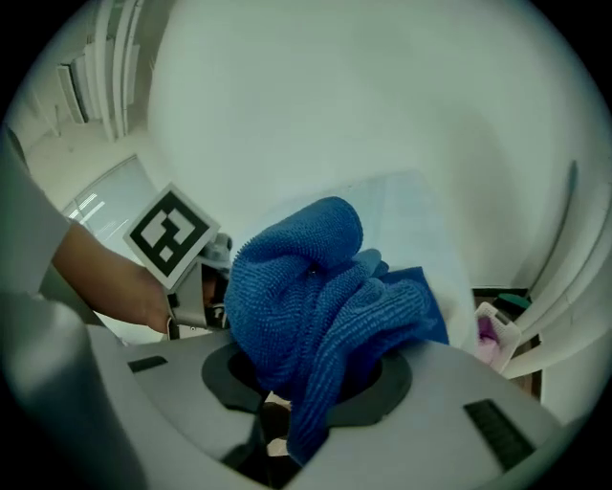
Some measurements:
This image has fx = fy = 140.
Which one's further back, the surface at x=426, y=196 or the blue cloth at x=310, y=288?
surface at x=426, y=196
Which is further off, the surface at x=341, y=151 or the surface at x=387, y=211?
surface at x=341, y=151
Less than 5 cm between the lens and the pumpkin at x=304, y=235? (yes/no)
not visible
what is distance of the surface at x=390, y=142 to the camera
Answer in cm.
40.7
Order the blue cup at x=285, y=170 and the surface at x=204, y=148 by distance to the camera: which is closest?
blue cup not found
